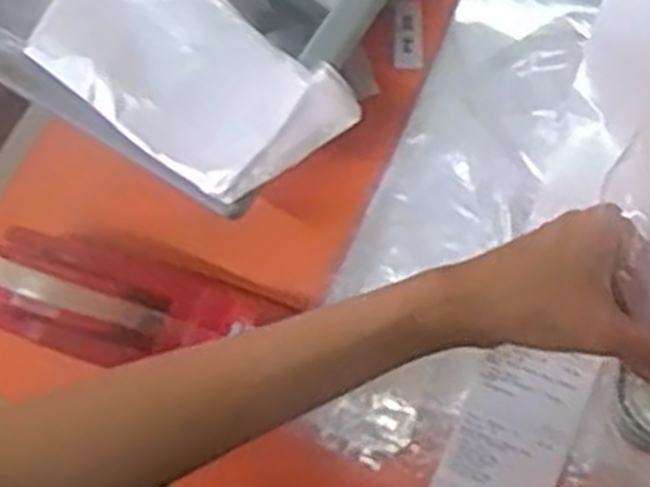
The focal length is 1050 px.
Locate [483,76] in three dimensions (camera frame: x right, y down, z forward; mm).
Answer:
(91, -96, 597)

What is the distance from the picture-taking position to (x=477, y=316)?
0.446 metres

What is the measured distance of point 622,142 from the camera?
550mm

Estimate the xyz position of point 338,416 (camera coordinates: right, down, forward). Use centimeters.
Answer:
(1.1, 9.5, 61.0)

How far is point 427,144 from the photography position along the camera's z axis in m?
0.610

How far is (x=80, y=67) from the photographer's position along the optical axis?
1.911ft

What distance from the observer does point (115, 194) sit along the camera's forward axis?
0.649 metres

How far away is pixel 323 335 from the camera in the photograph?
1.468 feet

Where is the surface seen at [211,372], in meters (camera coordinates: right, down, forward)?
(-0.042, 0.051, 0.451)

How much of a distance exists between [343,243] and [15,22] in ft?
0.695

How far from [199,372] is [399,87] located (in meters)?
0.254

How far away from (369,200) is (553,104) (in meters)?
0.127

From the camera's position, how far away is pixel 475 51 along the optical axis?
608mm

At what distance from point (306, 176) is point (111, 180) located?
10.9 cm

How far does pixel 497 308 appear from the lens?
44.5cm

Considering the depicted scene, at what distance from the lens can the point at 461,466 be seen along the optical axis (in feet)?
1.898
